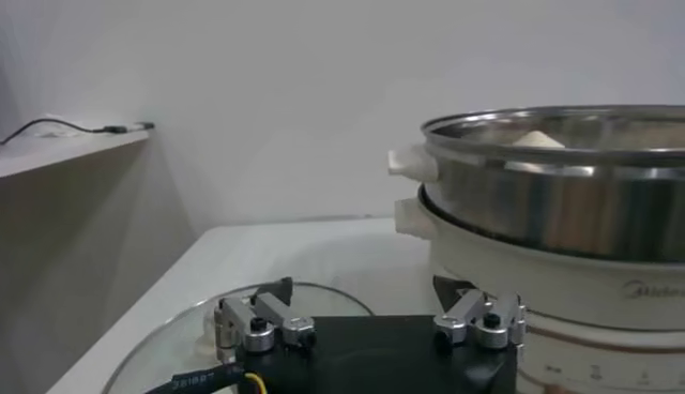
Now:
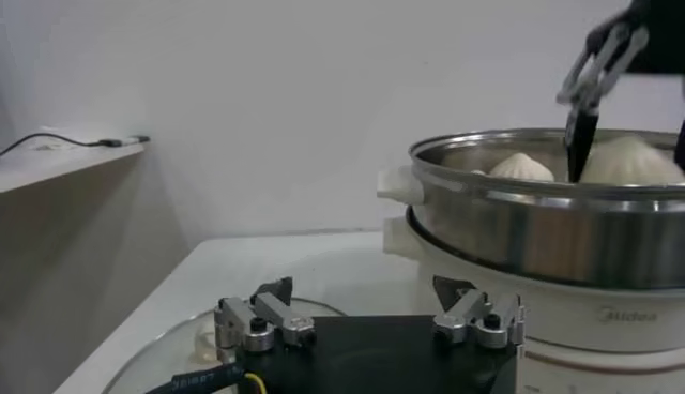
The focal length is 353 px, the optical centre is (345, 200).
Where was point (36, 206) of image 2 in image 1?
[43, 195]
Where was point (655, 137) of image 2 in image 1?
[681, 111]
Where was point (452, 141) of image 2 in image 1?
[465, 121]
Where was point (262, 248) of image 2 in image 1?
[269, 235]
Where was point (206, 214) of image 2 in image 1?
[212, 202]
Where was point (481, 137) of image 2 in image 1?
[495, 116]
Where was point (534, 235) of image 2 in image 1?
[557, 206]
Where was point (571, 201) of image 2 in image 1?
[594, 170]
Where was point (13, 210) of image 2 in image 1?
[20, 199]
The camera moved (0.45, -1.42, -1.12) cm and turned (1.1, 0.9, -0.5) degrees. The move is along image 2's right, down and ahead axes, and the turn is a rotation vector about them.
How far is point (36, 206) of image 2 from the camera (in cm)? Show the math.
Same point in image 1: (43, 195)
Lens distortion: small
With the camera's turn undone = (43, 195) rotated by (-1.1, -0.9, 0.5) degrees = (33, 199)
Disparity in y = 199 − 206 = -7 px, too small to triangulate
Depth by eye ≈ 72.7 cm
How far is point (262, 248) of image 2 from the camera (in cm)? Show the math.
Same point in image 1: (269, 235)
Lens distortion: small
With the camera's turn undone = (269, 235) rotated by (-1.1, -0.9, 0.5) degrees = (263, 241)
Disparity in y = 241 − 248 = -7 px, too small to triangulate
Depth by eye ≈ 68.2 cm
